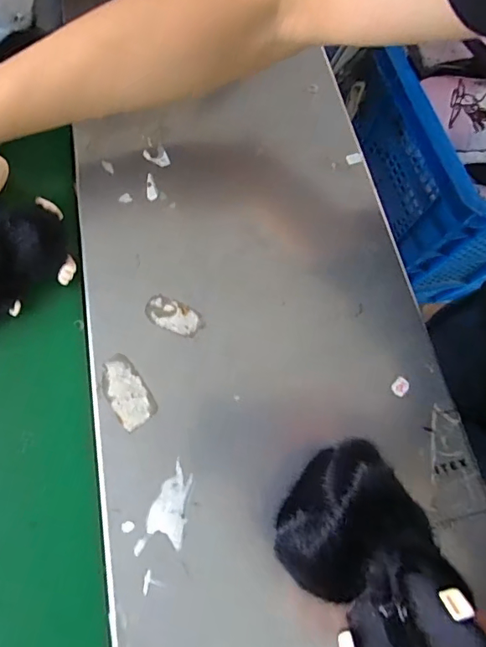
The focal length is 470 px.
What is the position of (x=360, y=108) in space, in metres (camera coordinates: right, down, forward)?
(0.183, -0.348, 0.719)

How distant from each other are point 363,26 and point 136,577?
13.71 inches

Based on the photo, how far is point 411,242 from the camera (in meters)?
0.756

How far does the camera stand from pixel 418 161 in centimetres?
70.6

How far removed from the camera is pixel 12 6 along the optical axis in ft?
1.263

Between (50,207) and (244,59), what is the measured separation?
18.9 centimetres

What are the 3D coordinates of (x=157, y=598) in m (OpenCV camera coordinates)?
(-0.052, 0.155, 0.295)

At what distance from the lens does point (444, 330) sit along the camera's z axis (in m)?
0.493

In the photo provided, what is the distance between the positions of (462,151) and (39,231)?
0.655m

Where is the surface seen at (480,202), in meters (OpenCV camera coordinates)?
(0.291, -0.159, 0.597)

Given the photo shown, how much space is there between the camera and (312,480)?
0.265 meters

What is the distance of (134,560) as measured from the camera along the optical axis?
0.983 ft

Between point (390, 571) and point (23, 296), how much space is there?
0.287 metres

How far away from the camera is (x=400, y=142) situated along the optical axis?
0.718 metres

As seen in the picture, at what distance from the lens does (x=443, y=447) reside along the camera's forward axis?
33.8 centimetres

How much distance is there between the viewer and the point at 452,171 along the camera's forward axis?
627 mm
